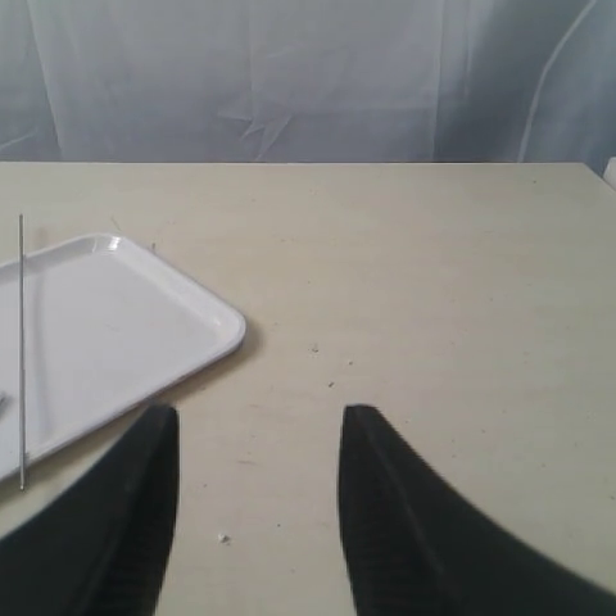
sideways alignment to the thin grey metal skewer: Left: 12.2 cm
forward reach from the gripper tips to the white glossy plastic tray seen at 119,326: 29.4 cm
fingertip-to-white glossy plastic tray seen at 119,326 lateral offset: Left: 9.5 cm
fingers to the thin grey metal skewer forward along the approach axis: 17.7 cm
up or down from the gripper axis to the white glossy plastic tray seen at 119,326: Down
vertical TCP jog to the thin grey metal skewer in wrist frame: Down: 12.7 cm
